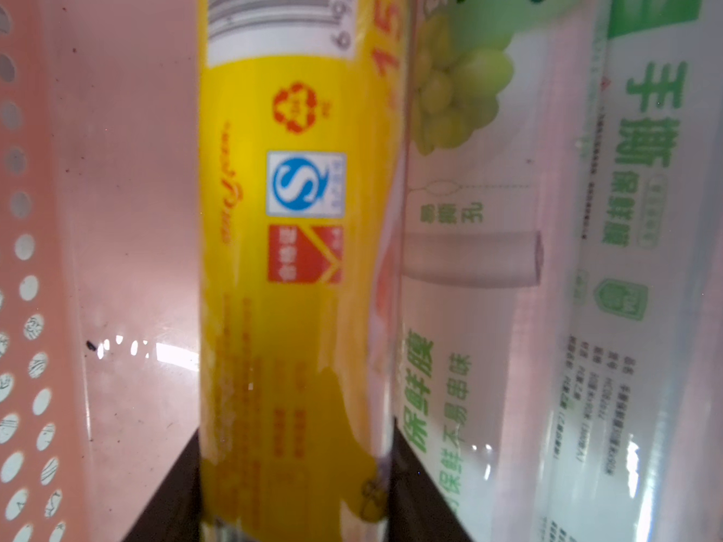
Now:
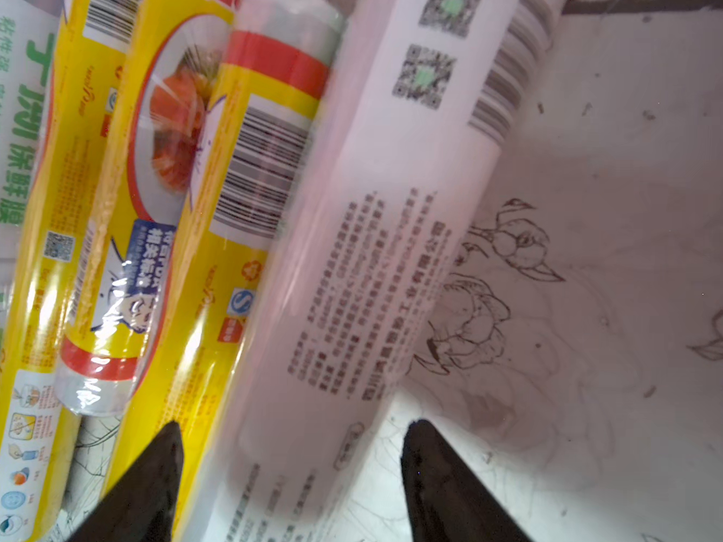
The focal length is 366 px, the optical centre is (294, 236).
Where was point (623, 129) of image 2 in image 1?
out of view
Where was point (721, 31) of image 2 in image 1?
out of view
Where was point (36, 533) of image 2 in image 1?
out of view
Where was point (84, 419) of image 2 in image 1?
out of view
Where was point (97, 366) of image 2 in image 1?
out of view
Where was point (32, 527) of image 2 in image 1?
out of view
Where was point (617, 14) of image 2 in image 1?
out of view
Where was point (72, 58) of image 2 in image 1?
out of view
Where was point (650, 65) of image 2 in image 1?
out of view
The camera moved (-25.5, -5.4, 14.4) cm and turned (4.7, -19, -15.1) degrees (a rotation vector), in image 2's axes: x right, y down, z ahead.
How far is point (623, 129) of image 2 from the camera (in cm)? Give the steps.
Same point in image 1: out of view, so can't triangulate
Estimated depth ≈ 9.9 cm
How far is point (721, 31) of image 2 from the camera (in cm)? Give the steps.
Same point in image 1: out of view, so can't triangulate
Estimated depth ≈ 9.0 cm
